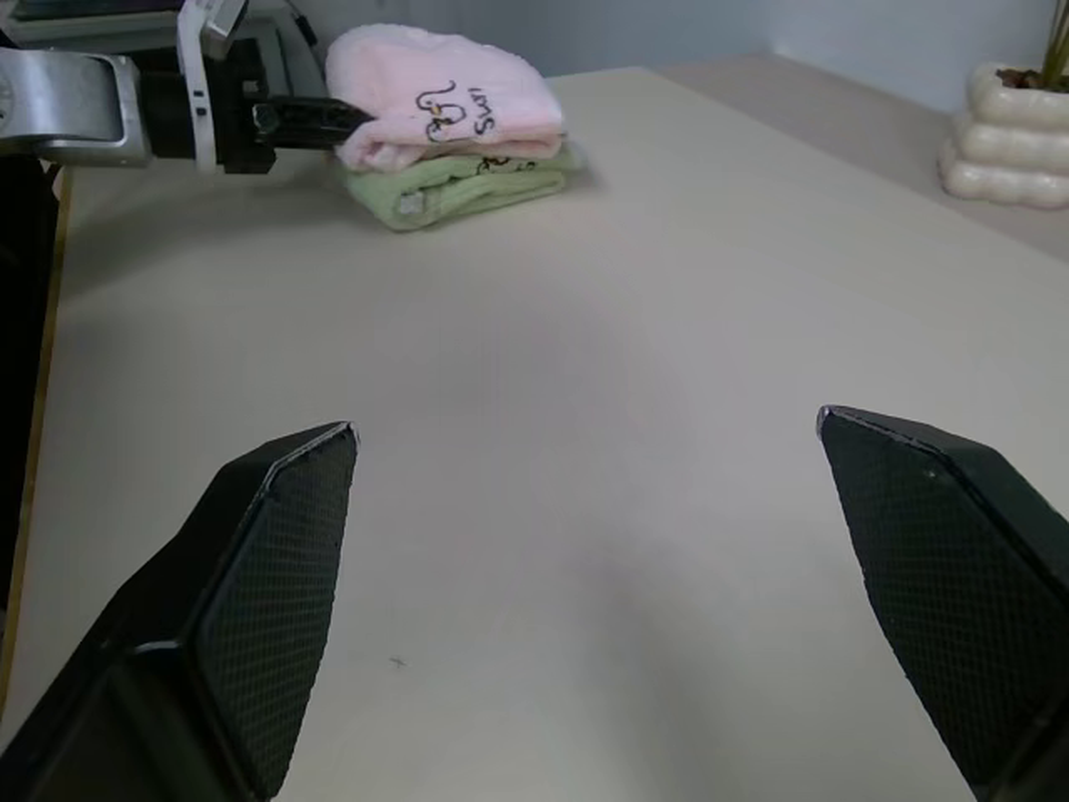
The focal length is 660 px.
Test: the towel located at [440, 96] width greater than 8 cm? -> yes
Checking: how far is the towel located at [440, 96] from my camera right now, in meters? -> Approximately 0.444 m.
